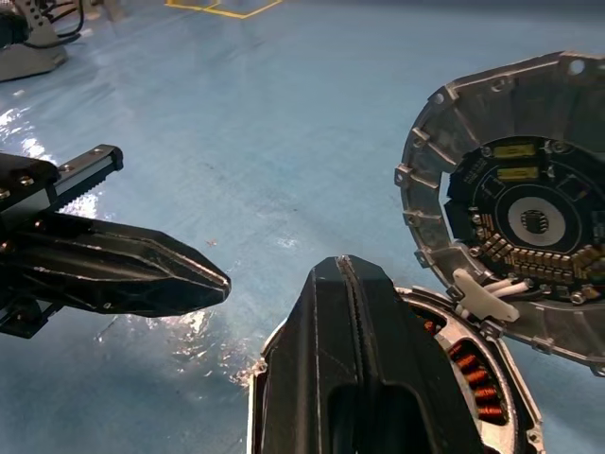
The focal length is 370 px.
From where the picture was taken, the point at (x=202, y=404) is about 171 mm away.
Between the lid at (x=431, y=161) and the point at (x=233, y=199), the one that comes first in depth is the lid at (x=431, y=161).
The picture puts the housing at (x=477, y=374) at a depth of 126 mm.
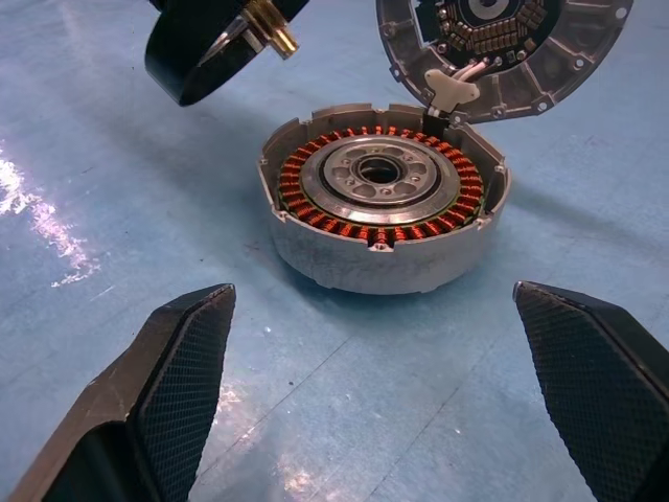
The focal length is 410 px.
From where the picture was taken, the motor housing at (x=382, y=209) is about 146 mm away.
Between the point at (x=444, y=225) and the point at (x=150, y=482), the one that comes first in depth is the point at (x=150, y=482).
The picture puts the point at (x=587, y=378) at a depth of 75 mm.
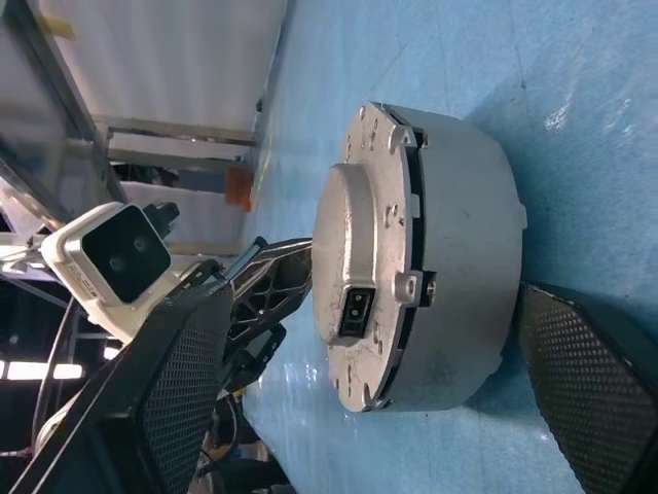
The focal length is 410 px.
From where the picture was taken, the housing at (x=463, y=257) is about 89 mm away.
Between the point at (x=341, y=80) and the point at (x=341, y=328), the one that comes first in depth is the point at (x=341, y=328).
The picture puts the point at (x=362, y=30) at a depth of 264 mm.
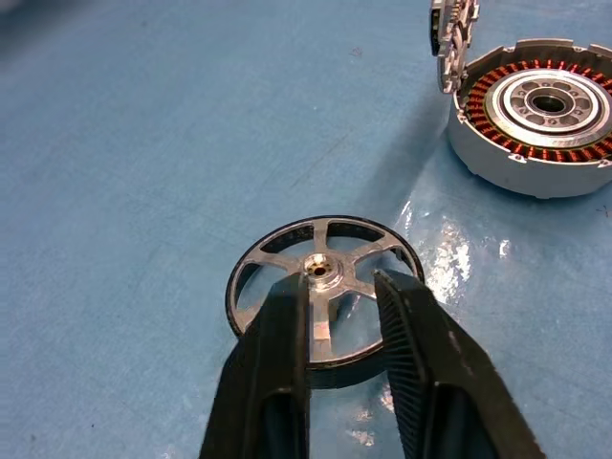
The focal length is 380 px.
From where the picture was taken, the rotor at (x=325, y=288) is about 155 mm away.
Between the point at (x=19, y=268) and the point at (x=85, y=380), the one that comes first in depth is the point at (x=85, y=380).
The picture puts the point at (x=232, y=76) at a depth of 285 mm.
